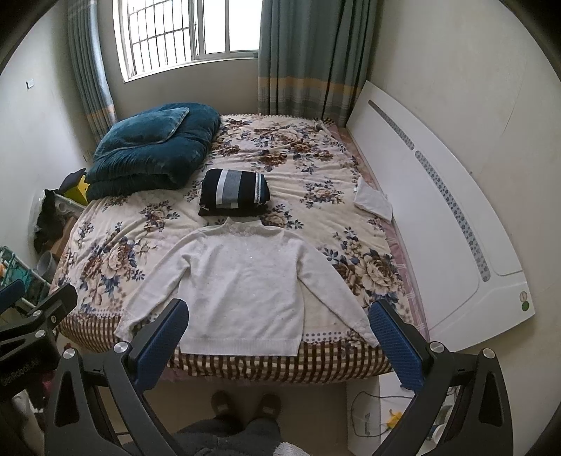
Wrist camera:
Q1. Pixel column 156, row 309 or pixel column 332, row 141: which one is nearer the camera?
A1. Pixel column 156, row 309.

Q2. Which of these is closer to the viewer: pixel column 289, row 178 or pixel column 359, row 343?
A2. Pixel column 359, row 343.

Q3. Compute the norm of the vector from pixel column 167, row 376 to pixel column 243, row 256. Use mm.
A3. 573mm.

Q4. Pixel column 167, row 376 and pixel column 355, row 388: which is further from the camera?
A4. Pixel column 355, row 388.

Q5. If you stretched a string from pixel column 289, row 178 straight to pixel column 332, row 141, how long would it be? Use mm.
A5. 523mm.

